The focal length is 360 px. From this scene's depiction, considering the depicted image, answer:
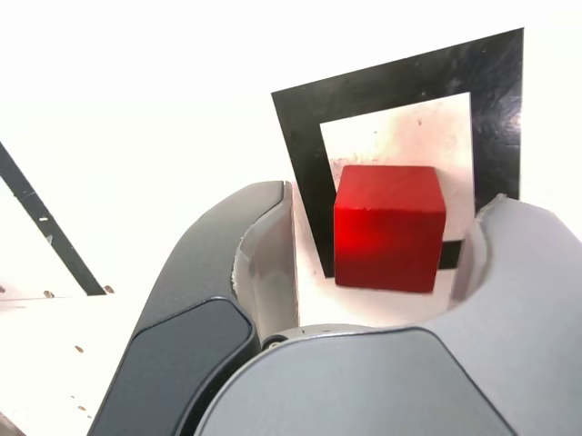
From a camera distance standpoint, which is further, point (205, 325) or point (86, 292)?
point (86, 292)

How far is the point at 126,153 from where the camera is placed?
7.56 inches

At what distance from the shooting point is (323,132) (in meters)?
0.161

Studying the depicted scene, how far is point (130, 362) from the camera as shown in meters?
0.064

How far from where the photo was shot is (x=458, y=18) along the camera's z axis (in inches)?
5.00

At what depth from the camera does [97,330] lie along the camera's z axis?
0.294 metres

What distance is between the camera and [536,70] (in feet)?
0.426

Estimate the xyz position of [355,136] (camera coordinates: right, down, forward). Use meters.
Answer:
(0.030, -0.037, 0.159)

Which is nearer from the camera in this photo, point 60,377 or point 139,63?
point 139,63

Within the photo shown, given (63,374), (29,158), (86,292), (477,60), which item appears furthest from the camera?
(63,374)

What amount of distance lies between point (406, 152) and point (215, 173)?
0.310 feet

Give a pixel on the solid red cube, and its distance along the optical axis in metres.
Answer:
[390,230], 0.130 metres

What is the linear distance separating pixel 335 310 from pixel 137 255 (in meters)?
0.133

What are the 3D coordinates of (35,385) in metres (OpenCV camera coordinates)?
(-0.276, 0.182, 0.382)

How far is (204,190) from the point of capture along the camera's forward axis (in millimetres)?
193

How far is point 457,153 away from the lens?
152 millimetres

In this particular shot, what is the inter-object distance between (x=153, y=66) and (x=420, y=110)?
0.121m

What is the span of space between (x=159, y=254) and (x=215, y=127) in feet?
0.328
